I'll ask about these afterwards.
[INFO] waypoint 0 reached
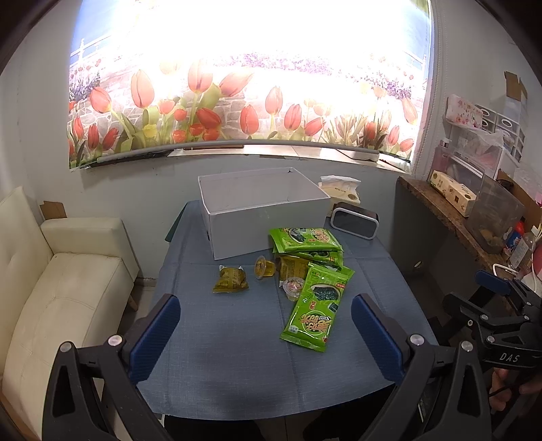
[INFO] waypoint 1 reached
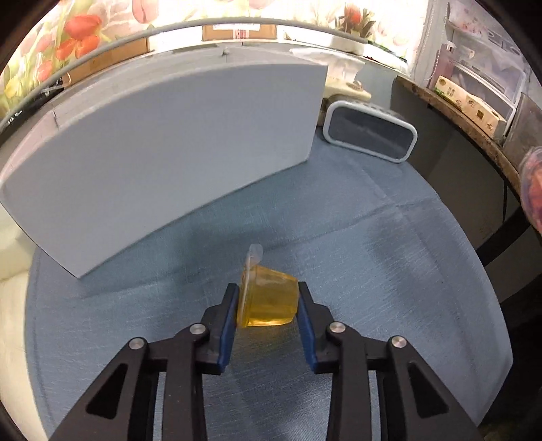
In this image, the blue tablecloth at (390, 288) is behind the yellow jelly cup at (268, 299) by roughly 5.1 cm.
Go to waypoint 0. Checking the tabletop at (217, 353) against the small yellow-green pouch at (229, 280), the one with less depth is the tabletop.
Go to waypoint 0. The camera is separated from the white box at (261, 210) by 42.1 cm.
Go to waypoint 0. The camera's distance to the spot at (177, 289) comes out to 36.7 cm.
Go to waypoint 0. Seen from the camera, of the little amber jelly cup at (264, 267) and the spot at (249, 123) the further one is the spot at (249, 123).
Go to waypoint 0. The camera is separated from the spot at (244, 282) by 38.4 cm.
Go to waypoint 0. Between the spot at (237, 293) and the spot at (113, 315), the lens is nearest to the spot at (237, 293).
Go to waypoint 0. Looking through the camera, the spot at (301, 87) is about 53.9 cm away.
